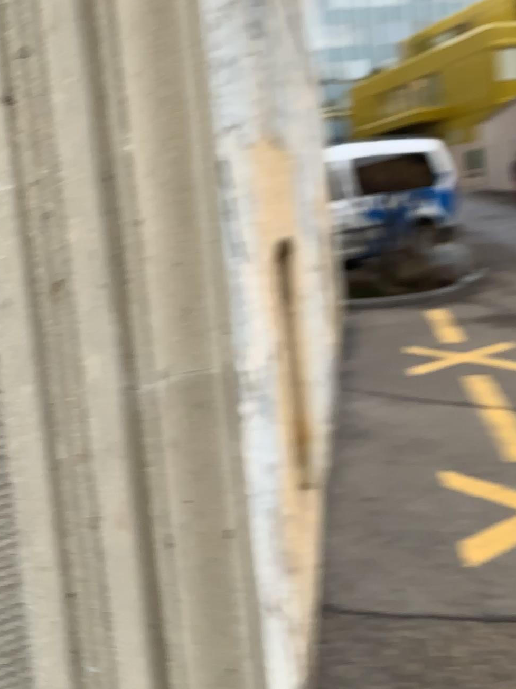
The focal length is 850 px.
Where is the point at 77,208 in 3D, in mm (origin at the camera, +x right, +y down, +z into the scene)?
(-95, -72, 440)

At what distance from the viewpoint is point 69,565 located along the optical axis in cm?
43

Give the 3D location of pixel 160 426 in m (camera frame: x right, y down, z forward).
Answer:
(-0.06, 0.05, 0.52)

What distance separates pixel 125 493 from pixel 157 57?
10.2 inches

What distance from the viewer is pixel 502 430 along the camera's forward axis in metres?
4.67

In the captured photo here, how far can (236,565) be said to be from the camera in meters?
0.56

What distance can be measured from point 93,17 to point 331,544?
122 inches

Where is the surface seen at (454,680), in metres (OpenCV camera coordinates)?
(0.55, 0.94, 2.50)

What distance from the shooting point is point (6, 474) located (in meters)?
0.38

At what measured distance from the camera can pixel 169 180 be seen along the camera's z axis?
1.70ft

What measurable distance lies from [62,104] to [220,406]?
0.69 feet

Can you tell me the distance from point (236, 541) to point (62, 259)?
23cm

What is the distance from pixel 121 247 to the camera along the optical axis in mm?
491

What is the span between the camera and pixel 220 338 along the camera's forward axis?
0.54 m

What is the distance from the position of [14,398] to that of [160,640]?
0.21m

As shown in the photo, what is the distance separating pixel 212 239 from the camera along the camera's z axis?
52 cm

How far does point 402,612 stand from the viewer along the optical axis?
2.87 m
